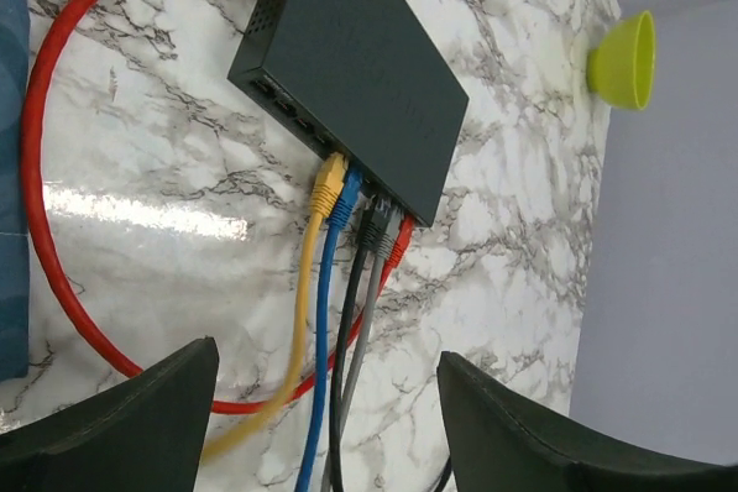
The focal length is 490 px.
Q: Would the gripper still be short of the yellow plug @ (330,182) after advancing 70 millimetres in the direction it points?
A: yes
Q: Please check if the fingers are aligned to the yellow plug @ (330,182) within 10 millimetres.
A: no
